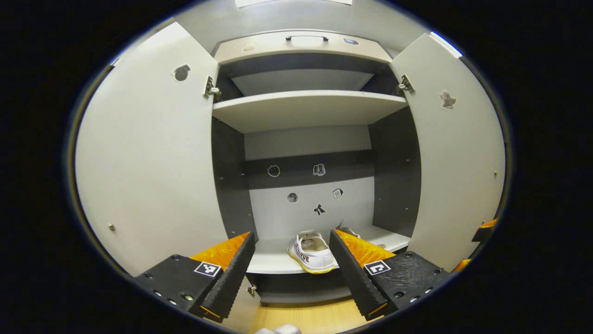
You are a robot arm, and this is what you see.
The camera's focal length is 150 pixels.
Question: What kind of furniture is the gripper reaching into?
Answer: An open cabinet with shelves

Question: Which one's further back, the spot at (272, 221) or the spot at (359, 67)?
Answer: spot at (272, 221)

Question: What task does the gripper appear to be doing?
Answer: It seems to be picking up a shoe from a cabinet shelf or putting one there.

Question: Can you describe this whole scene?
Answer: A wide-angle view shows a white and dark grey cabinet with both doors open and a mostly empty interior. A white shoe with yellow along its sole sits on the lower shelf, between two black and orange gripper fingers. Small stickers or markings are scattered on the doors and back panel, and a light wood-coloured surface shows at the bottom.

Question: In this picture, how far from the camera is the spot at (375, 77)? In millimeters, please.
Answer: 326

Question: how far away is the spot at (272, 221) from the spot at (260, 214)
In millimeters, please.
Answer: 56

